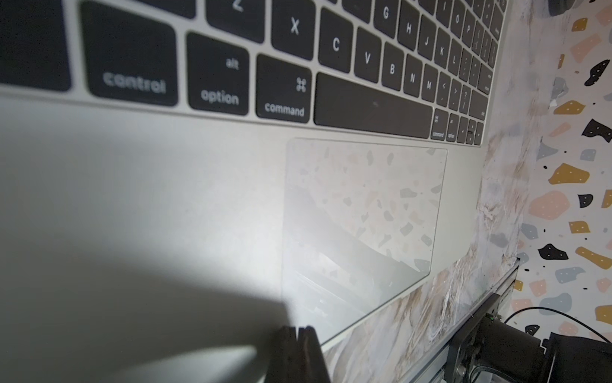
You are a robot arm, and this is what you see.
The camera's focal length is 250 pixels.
Q: Need the farther of the surface at (7, 171) and the surface at (310, 119) from the camera.
A: The surface at (310, 119).
Q: How far is the surface at (310, 119) from the surface at (304, 215), in centimetres?
A: 3.2 cm.
Q: Checking: how far is the surface at (304, 215) from my camera right now, in centimetres?
A: 9.4 cm.
